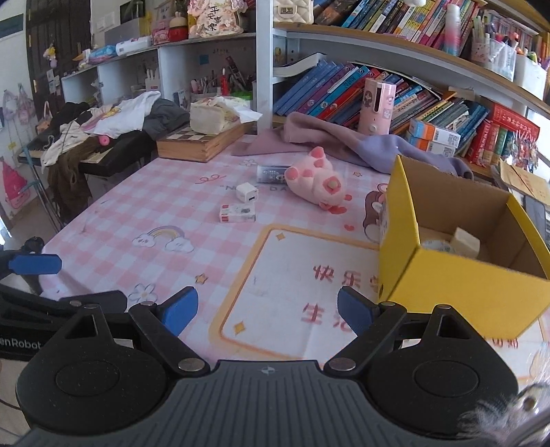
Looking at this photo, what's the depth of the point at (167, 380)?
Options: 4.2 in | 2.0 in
2.0 in
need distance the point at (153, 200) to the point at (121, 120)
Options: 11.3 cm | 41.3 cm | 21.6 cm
41.3 cm
